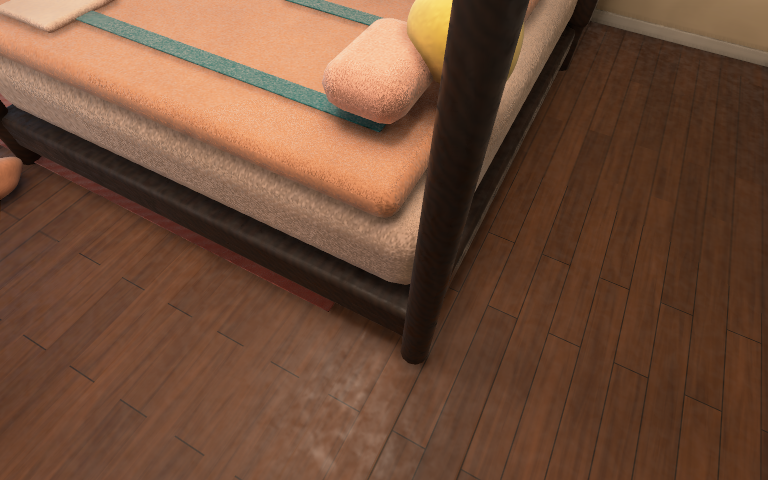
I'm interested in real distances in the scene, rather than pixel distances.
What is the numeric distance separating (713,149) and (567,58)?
3.303 ft

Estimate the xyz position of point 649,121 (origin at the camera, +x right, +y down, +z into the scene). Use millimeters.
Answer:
(1578, -704, 2583)

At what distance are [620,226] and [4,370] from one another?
265.6 cm

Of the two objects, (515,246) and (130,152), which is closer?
(130,152)

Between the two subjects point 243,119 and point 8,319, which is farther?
point 8,319

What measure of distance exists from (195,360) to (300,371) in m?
0.405

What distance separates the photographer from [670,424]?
156.2 centimetres

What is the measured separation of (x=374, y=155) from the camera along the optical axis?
130.7cm

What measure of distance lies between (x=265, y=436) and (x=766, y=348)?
6.487 feet

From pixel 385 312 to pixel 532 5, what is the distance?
1546 mm

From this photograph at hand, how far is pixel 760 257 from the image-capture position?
6.604 feet

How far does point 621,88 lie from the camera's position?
9.098 feet

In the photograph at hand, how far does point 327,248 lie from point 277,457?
72.4 centimetres

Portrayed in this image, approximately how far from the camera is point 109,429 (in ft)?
4.930

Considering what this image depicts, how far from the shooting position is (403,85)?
119.4 cm

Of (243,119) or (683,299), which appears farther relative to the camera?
(683,299)

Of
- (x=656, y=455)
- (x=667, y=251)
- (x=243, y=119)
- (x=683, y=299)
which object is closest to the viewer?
(x=243, y=119)

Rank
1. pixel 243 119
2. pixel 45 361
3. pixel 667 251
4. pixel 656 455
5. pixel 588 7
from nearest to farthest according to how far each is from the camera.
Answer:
pixel 243 119, pixel 656 455, pixel 45 361, pixel 667 251, pixel 588 7

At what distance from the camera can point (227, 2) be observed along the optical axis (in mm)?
1834

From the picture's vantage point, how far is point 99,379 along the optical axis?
1.603 metres

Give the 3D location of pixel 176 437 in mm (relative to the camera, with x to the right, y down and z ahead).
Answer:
(-713, 679, 1493)

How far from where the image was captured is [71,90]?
1.661m

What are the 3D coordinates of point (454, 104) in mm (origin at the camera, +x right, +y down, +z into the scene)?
(118, -226, 726)
